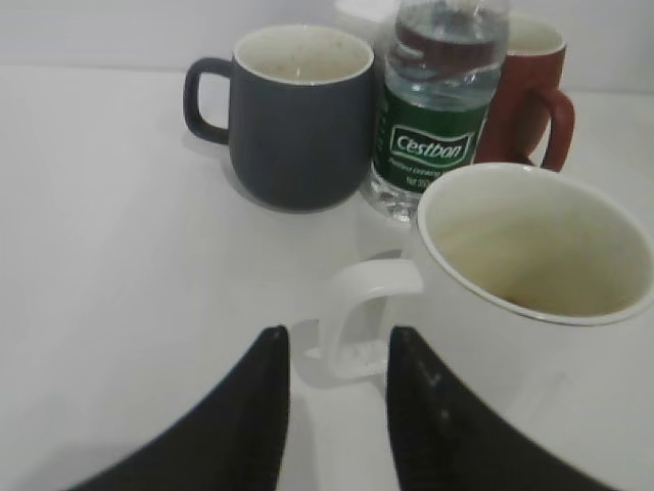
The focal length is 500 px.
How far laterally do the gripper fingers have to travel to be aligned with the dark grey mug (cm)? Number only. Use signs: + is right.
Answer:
-1.9
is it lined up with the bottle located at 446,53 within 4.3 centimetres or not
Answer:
no
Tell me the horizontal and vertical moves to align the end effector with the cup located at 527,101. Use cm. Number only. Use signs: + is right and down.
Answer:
[11.9, -3.3]
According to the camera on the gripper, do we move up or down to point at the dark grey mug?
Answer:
up
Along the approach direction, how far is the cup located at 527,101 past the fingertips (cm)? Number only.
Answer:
21.6
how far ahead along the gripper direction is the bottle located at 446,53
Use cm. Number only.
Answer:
15.2
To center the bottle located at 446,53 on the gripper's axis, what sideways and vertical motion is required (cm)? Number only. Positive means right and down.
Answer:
[5.3, -6.4]
